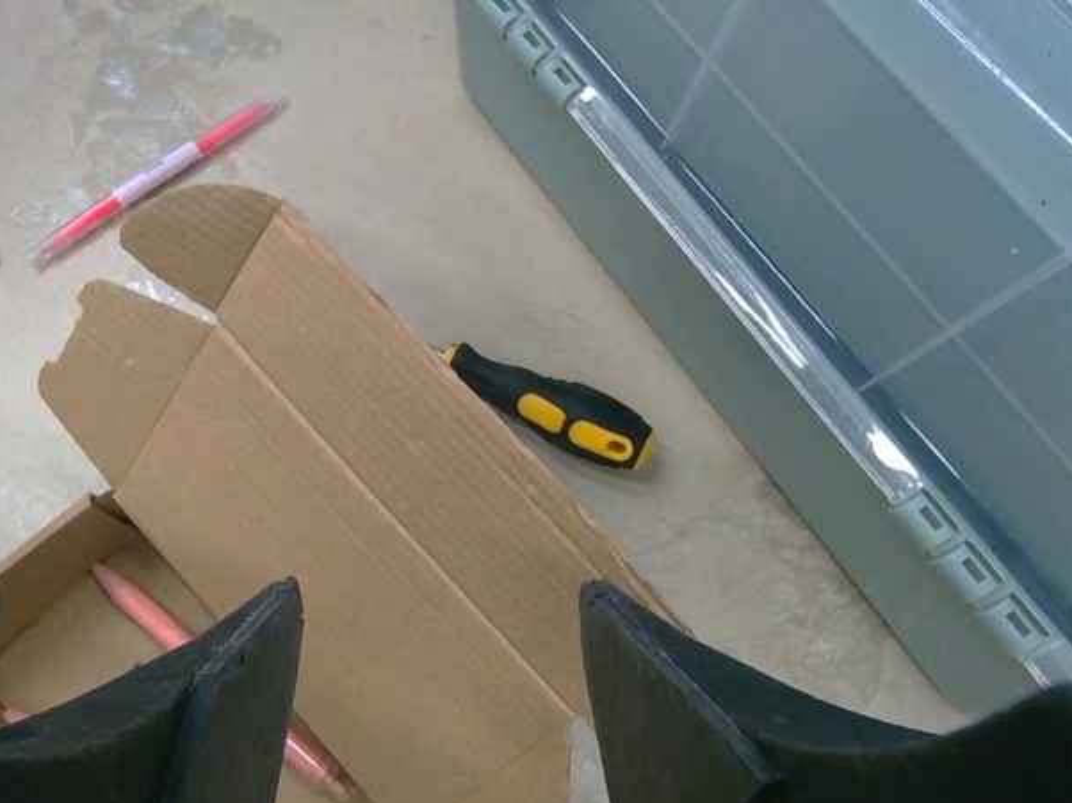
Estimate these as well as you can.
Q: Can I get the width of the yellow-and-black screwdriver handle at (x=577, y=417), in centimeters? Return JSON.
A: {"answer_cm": 2.6}
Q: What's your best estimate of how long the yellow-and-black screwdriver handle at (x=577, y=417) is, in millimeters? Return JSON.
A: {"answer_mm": 103}
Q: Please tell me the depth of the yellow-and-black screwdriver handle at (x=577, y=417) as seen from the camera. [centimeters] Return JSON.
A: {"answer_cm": 34.1}
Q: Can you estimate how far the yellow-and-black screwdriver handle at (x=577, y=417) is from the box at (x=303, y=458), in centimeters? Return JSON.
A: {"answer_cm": 13.7}
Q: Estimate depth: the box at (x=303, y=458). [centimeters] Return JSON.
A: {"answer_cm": 25.4}
